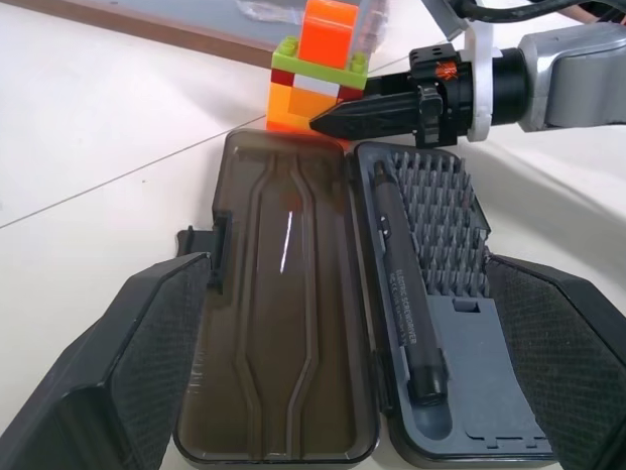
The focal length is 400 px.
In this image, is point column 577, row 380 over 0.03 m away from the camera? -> yes
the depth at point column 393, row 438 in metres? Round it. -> 0.17 m
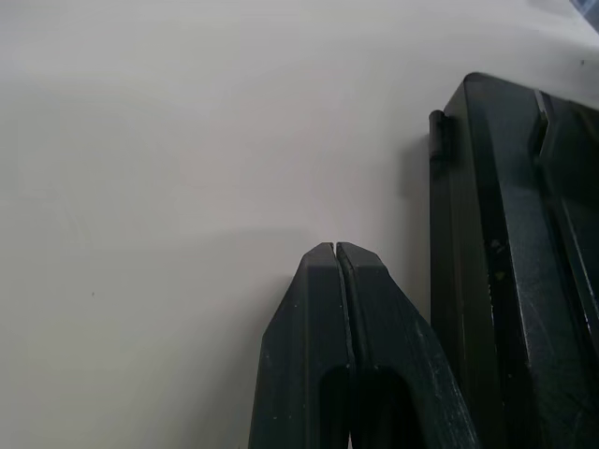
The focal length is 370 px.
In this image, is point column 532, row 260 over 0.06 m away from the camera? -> yes
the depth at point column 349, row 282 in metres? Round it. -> 0.07 m
